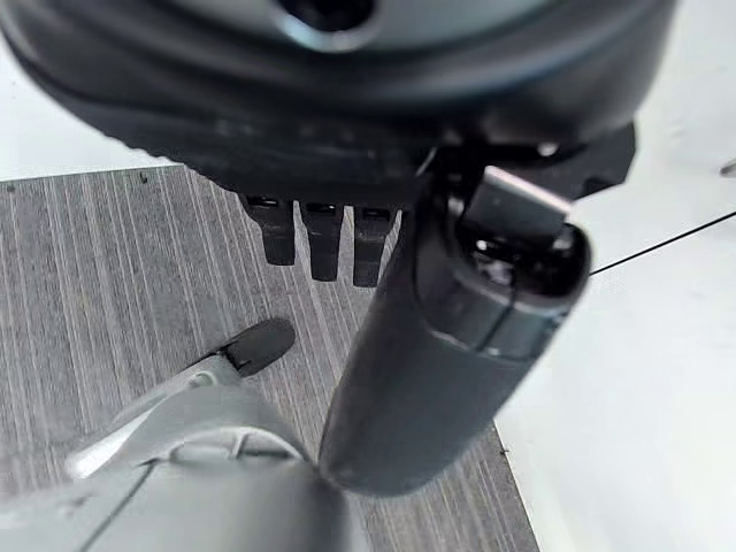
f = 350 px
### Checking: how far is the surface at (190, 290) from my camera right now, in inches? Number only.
24.0

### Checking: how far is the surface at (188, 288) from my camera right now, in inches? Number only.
24.0

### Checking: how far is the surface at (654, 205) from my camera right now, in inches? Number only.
13.8

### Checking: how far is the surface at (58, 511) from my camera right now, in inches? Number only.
5.1

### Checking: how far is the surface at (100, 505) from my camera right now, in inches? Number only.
5.2

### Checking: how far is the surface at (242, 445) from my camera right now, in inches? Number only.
5.4

